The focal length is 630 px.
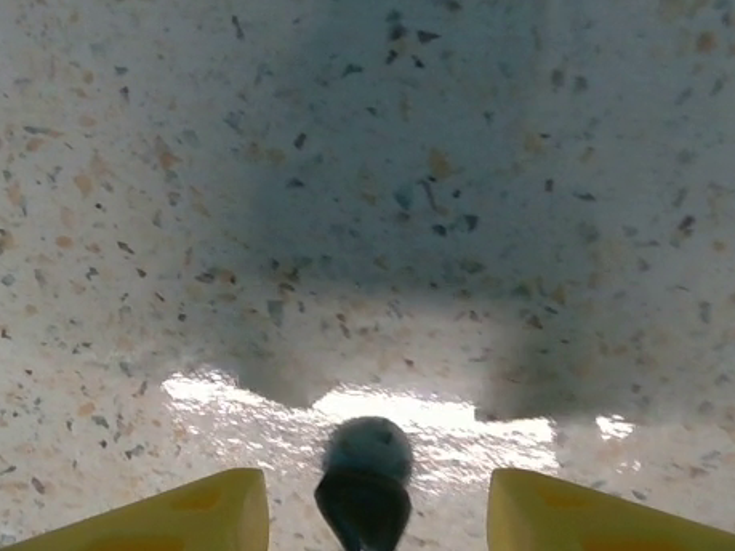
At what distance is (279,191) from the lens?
0.093 metres

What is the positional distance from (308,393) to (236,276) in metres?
0.023

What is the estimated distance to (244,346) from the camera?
0.339 feet

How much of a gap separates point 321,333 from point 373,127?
34 millimetres

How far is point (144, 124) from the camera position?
0.091 m

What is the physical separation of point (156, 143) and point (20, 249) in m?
0.030

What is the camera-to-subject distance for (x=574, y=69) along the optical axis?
0.083 metres

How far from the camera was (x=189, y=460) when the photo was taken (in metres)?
0.113

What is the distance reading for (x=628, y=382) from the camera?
99 millimetres

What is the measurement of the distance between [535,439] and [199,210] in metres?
0.066

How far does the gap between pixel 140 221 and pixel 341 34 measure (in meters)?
0.042

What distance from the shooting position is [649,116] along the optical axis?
0.085 m

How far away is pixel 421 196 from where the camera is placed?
9.2 centimetres

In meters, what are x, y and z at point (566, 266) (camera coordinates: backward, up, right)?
(-0.093, 0.001, 0.030)

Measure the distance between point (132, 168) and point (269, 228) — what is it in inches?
0.89

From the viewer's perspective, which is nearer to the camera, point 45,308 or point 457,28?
point 457,28

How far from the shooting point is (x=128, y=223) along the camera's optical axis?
9.7 centimetres

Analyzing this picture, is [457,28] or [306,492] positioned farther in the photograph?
[306,492]

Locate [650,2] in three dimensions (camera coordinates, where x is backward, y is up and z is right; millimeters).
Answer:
(-80, 35, 37)

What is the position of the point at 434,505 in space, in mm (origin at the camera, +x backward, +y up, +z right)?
(-111, -41, 12)
